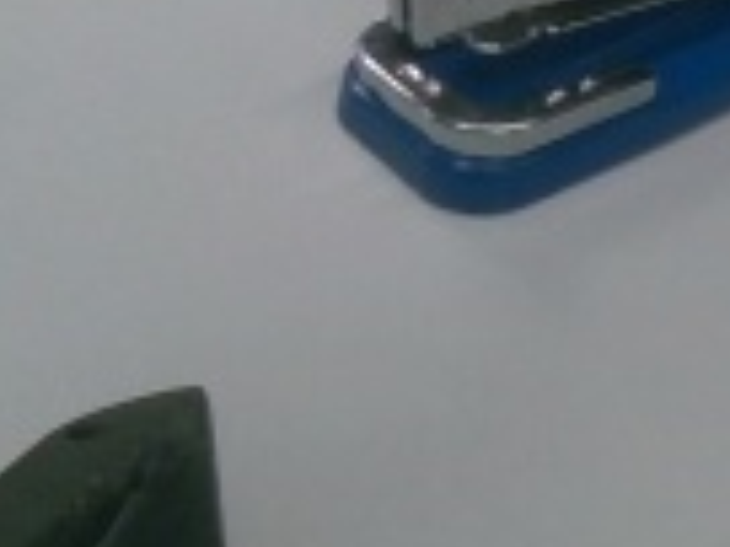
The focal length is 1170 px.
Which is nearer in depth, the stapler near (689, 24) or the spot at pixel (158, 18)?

The stapler near (689, 24).

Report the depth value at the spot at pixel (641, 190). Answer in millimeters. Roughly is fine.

233 mm.

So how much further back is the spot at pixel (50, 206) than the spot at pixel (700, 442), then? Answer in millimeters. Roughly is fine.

63 mm.

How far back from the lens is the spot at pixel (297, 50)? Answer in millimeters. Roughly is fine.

284 mm.

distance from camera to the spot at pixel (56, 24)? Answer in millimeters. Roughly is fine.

301 mm.

